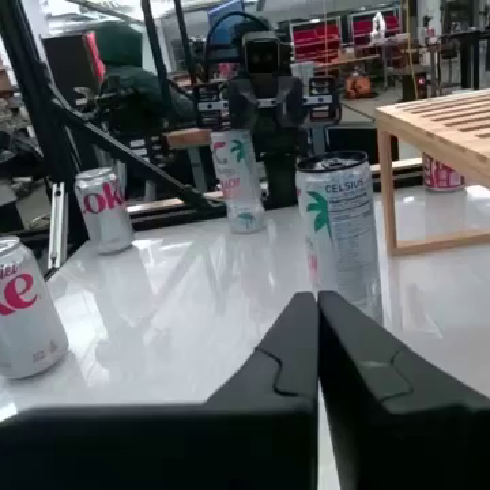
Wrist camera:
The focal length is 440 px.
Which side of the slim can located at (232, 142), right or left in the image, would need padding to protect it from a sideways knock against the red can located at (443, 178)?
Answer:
right
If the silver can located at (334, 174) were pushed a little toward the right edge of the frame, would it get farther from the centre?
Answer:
yes
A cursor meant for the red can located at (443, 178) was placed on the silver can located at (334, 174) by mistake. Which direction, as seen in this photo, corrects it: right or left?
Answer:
right
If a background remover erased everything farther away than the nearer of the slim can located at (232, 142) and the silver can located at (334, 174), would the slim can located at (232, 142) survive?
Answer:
no
